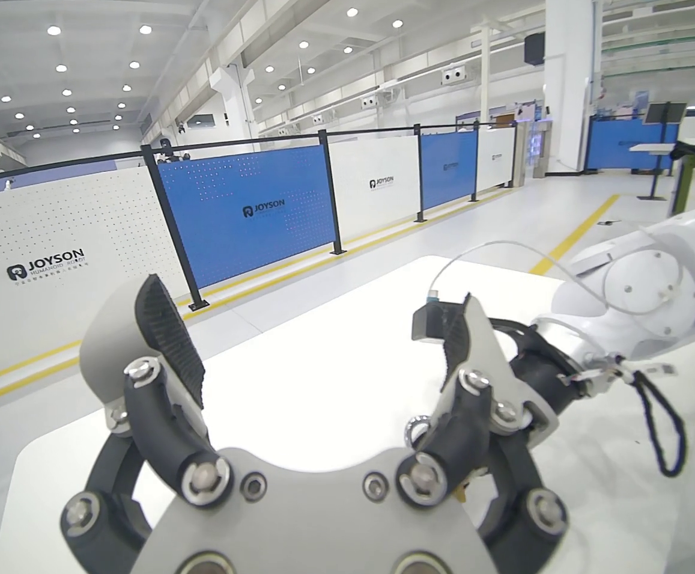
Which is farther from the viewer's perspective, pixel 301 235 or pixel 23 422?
pixel 301 235

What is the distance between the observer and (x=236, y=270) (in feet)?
7.46

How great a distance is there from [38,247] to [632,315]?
238.5cm

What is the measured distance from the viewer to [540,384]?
253 millimetres

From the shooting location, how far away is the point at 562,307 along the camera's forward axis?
0.32 meters

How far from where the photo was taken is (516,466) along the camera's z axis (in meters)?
0.09

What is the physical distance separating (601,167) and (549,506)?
762.4 cm

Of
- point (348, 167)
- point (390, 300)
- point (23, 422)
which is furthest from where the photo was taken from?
point (348, 167)

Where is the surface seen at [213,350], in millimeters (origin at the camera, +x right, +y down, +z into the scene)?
(-783, 370, 1620)

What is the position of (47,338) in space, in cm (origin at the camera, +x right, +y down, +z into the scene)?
(-192.8, 33.1, 160.7)

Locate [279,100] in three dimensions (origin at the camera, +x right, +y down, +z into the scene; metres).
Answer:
(-1.802, -4.988, 7.403)

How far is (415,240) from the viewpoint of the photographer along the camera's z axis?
3.05 meters

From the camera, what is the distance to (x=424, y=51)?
632.4 cm

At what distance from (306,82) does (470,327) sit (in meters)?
8.85

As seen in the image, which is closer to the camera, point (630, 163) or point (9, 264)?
point (9, 264)

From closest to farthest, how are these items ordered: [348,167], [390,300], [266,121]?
[390,300] → [348,167] → [266,121]

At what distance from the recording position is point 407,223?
11.940 feet

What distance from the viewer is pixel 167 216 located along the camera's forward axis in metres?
1.84

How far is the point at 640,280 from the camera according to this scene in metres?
0.25

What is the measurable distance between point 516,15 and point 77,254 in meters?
8.07

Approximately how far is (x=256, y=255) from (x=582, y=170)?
21.091 feet

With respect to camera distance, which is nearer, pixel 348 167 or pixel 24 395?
pixel 24 395

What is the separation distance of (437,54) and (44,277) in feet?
25.91
